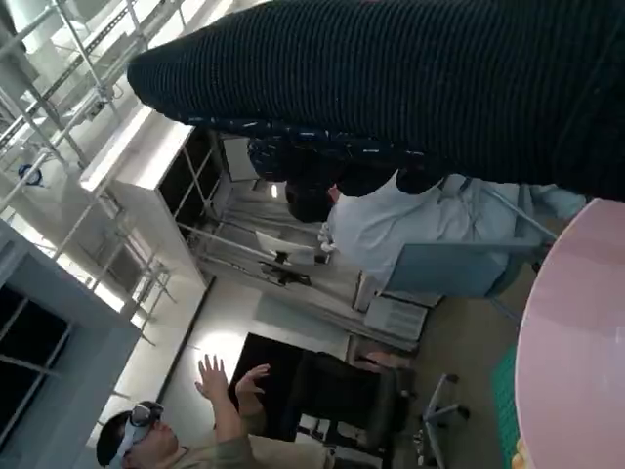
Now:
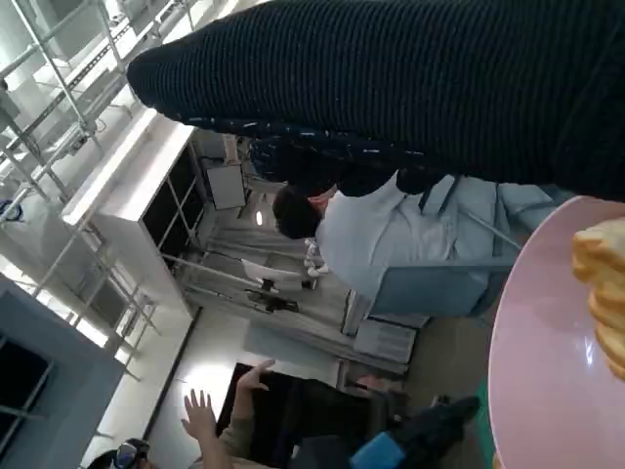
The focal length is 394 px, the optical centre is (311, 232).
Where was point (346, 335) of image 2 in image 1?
[357, 311]
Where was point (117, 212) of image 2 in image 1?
[134, 180]
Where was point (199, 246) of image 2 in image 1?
[214, 217]
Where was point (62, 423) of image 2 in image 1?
[82, 381]
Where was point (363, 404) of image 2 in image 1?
[372, 378]
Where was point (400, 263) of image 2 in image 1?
[417, 241]
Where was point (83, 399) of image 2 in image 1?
[101, 360]
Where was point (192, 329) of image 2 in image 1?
[206, 298]
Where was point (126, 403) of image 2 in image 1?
[141, 365]
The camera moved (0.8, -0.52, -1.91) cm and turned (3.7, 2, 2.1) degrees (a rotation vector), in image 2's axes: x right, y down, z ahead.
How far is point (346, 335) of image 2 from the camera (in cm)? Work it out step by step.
Same point in image 1: (357, 311)
Lens distortion: small
With the camera's turn undone = (357, 311) rotated by (-3.7, -2, -2.1) degrees = (347, 336)
Parallax in x = 347 - 346 = 1 px, too small to triangulate
Estimated depth ≈ 441.5 cm
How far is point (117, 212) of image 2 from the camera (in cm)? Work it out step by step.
Same point in image 1: (134, 180)
Lens distortion: small
With the camera's turn undone = (134, 180) rotated by (-3.7, -2, -2.1) degrees = (117, 212)
Parallax in x = 117 - 117 = 0 px, too small to triangulate
Estimated depth ≈ 304.0 cm
